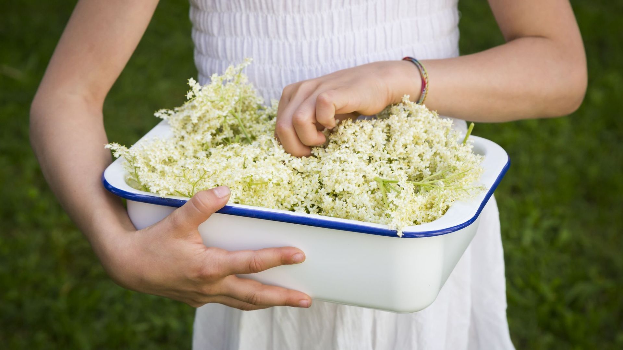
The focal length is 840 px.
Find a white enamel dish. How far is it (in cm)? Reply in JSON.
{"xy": [335, 240], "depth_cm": 71.4}
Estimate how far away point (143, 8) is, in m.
0.865
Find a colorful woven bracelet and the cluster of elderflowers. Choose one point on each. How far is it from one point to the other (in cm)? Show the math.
Colorful woven bracelet: pixel (423, 79), depth ~ 81.9 cm
Cluster of elderflowers: pixel (321, 181), depth ~ 76.4 cm
Offset across the image ~ 14.1 cm
Depth offset = 81.9 - 76.4 = 5.5 cm
Distance = sqrt(offset across the image**2 + depth offset**2) = sqrt(14.1**2 + 5.5**2) = 15.1 cm
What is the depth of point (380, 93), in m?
0.790
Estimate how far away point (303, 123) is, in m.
0.751
